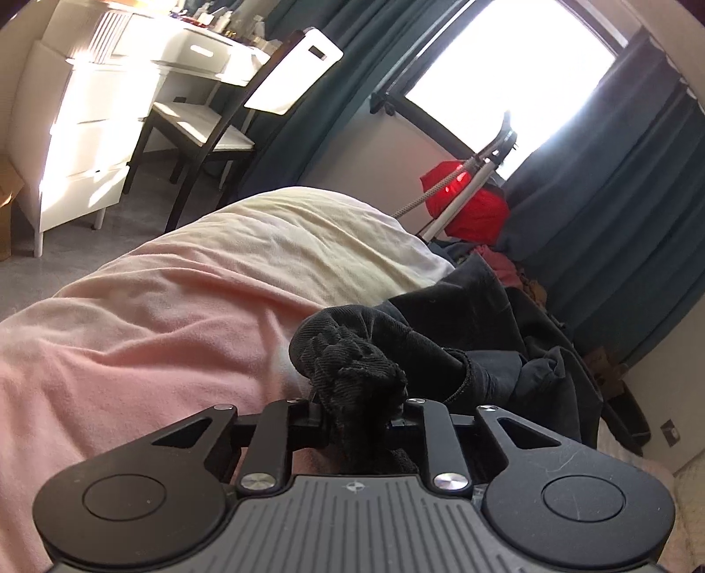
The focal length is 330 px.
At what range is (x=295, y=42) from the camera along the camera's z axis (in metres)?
0.794

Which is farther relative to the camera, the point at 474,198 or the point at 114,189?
the point at 474,198

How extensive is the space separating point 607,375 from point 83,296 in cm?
207.3

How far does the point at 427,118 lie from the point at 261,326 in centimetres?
166.8

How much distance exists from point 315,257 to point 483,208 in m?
1.094

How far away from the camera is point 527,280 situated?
148.1 cm

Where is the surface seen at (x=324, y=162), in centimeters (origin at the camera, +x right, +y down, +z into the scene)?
(-15.2, -78.6, 171.3)

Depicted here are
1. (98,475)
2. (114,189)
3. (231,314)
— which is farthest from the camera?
(114,189)

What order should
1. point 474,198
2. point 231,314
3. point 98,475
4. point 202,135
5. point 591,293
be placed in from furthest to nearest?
1. point 591,293
2. point 474,198
3. point 202,135
4. point 231,314
5. point 98,475

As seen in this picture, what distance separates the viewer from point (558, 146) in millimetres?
1243

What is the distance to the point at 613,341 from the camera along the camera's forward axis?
1524mm

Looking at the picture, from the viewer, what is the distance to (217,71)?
891mm

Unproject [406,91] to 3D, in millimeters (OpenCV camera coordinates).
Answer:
(293, -1144, 1490)

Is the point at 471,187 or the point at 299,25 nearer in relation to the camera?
the point at 471,187

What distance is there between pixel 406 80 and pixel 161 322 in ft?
5.921

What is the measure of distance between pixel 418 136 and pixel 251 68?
91.4 cm

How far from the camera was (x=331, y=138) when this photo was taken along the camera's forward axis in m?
1.589

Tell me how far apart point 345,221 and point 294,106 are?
3.386 ft

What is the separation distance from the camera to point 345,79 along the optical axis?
142.7cm

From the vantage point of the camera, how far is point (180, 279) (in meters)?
0.222

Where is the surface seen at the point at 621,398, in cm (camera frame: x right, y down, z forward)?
(160.8, 56.0, 141.8)

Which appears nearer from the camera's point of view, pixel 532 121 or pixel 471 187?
pixel 471 187

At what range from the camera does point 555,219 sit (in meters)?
1.375
